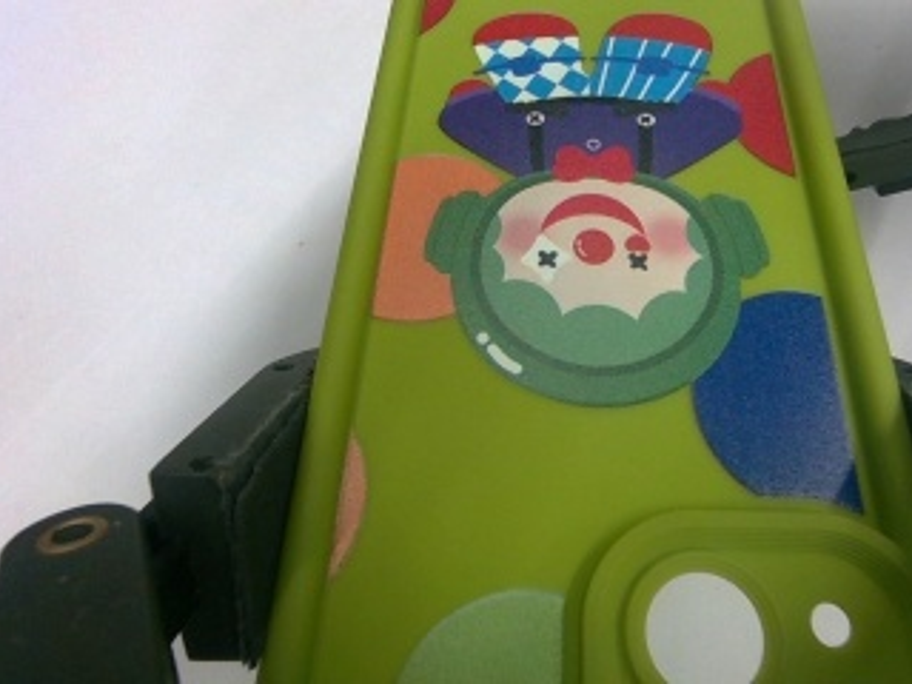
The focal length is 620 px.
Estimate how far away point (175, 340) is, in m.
0.177
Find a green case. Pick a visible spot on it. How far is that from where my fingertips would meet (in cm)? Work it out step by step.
Where the fingertips would meet: pixel (582, 383), depth ≈ 11.4 cm
Green case: pixel (611, 500), depth ≈ 6.7 cm
Ahead = object depth − fingertip depth = 6.7 − 11.4 = -4.7 cm
Right of the fingertips ≈ -0.1 cm
Down from the fingertips ≈ 1.0 cm
Total distance = √(ahead² + right² + down²) = √((-4.7)² + (-0.1)² + 1.0²) = 4.8 cm
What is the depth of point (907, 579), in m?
0.063
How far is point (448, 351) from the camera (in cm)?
7.3
